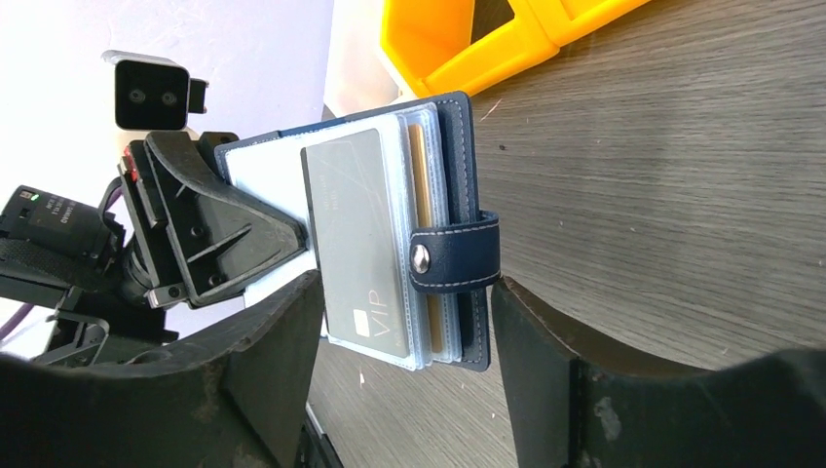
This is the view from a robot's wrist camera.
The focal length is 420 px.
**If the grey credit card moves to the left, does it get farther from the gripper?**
Yes.

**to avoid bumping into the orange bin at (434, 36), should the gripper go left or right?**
Left.

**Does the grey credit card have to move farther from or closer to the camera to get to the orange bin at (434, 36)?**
Farther.

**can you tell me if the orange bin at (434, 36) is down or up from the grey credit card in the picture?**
Up.

